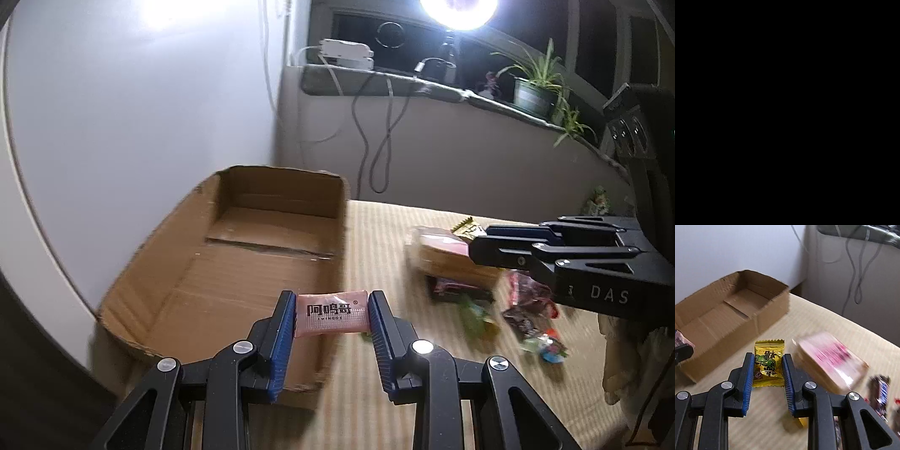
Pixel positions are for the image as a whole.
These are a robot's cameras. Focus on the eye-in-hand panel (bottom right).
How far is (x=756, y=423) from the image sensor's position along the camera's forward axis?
0.580 feet

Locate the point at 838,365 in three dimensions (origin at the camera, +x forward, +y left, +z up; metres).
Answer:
(0.190, -0.070, -0.040)

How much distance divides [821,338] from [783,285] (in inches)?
5.64

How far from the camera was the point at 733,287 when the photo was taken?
1.158 feet

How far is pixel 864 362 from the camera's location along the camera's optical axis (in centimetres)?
20.5

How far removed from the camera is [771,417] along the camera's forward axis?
0.605 feet

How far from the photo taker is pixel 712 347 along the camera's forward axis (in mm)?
187

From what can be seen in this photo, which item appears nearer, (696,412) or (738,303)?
(696,412)

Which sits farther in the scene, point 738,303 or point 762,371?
point 738,303

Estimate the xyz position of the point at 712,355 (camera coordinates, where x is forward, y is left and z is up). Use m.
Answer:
(0.198, 0.112, -0.030)

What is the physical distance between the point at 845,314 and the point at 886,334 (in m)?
0.225

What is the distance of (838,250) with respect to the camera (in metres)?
0.484

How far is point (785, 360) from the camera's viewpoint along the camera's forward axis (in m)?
0.114

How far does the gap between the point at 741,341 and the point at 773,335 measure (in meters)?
0.068

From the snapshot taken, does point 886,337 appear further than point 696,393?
Yes

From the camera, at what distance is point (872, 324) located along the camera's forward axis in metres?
0.581

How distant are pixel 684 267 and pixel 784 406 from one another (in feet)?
1.079
